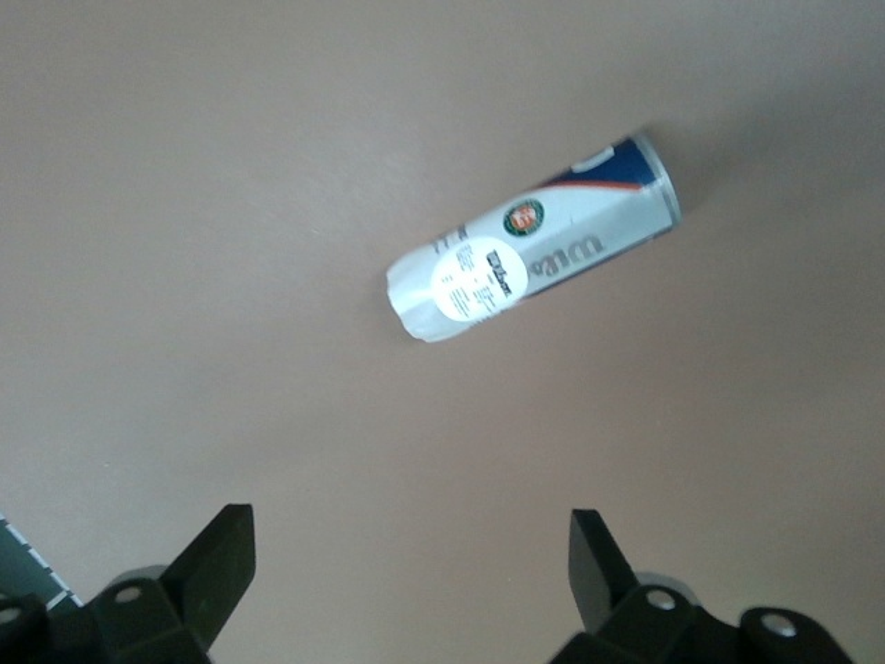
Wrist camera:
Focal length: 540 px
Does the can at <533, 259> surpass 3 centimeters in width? yes
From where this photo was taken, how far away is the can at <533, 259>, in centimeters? From the lens, the can at <533, 259> is about 38 centimeters away.
